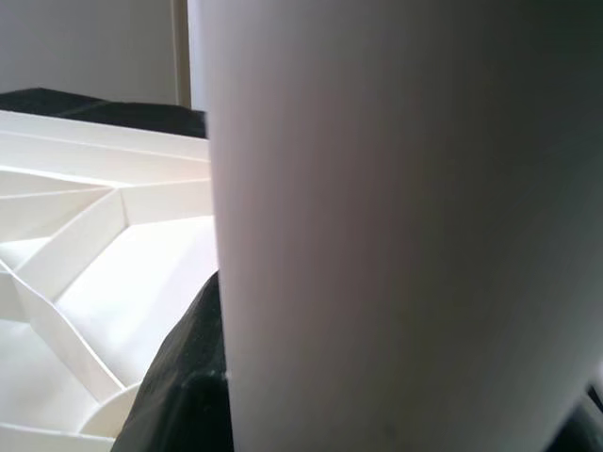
(1) Let me know the depth of the held leg at (396, 227). In cm, please. A rough figure will do.
Solution: about 5 centimetres
(2) In this image, is the point at (399, 377) over 20 centimetres away from the camera? Reply YES or NO.
Solution: NO
(3) So how much further back is the point at (199, 328) than the point at (350, 27), then? In cm, please. A rough figure will do.
Solution: about 2 centimetres
(4) Guess how far the point at (399, 149) is from the lens. In cm, please. A rough figure will do.
Solution: about 5 centimetres
